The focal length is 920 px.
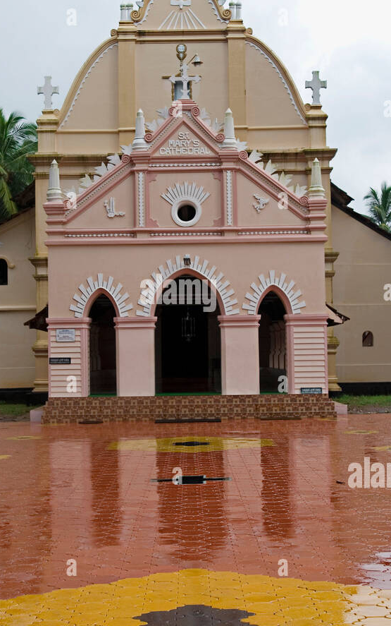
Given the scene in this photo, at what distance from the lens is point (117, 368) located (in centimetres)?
2392

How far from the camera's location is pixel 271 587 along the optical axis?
698 cm

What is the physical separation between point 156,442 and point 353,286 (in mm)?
15139

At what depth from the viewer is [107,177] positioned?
24.3m

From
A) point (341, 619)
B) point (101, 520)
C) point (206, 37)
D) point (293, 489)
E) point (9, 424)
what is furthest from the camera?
point (206, 37)

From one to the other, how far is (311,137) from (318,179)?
18.4ft

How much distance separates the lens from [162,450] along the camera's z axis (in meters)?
16.4

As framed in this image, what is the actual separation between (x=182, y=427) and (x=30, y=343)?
35.7 ft

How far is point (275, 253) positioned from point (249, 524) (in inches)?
603

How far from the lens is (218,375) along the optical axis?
28.5 m

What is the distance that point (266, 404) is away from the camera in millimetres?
23586

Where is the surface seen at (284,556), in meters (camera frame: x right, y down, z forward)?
(0.77, 2.12, 8.06)

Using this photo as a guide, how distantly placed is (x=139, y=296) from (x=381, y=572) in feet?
56.2

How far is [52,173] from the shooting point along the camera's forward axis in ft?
79.3

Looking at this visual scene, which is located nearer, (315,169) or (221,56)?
(315,169)

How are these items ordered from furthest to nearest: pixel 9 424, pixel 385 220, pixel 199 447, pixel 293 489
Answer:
pixel 385 220, pixel 9 424, pixel 199 447, pixel 293 489

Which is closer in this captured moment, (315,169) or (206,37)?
(315,169)

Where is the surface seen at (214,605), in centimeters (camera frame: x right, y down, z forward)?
(13, 206, 650)

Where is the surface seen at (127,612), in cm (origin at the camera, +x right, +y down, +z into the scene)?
(-47, 208, 639)

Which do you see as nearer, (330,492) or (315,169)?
(330,492)

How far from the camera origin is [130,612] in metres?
6.39

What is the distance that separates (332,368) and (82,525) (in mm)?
20258

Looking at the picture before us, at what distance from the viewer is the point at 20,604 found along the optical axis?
662 centimetres
